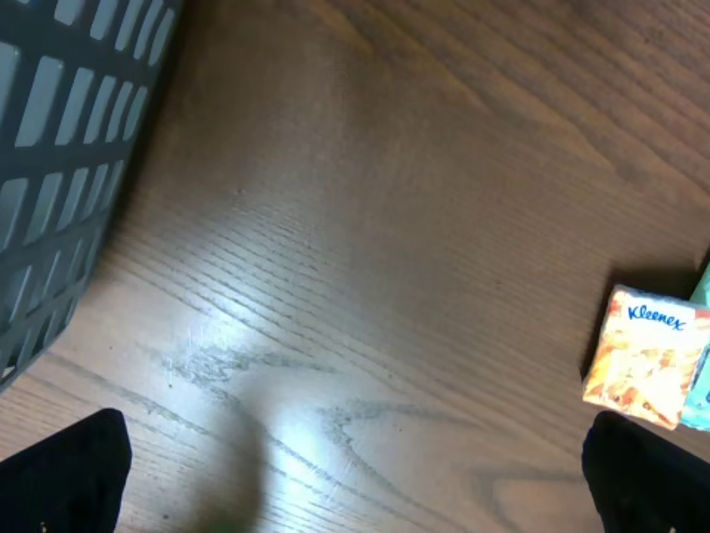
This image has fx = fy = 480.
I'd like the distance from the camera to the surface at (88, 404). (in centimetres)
Its depth is about 31.1 centimetres.
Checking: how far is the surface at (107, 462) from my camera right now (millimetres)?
I'd say 91 millimetres.
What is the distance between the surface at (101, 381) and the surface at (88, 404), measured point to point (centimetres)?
roughly 2.0 centimetres
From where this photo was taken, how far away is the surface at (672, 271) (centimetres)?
Its depth is about 30.5 centimetres.
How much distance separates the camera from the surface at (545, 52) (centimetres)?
About 27.3 centimetres.
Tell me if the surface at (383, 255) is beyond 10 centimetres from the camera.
yes
